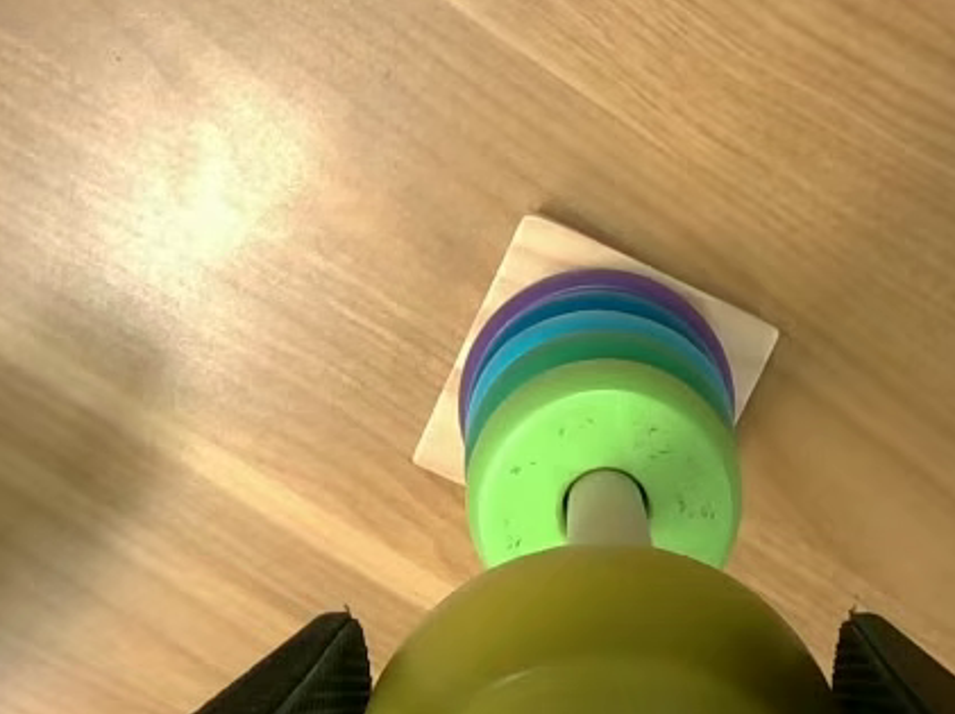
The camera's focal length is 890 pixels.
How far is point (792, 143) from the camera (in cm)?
27.2
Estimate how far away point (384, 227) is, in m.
0.27
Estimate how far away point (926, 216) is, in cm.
27.7
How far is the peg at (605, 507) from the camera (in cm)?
15.2
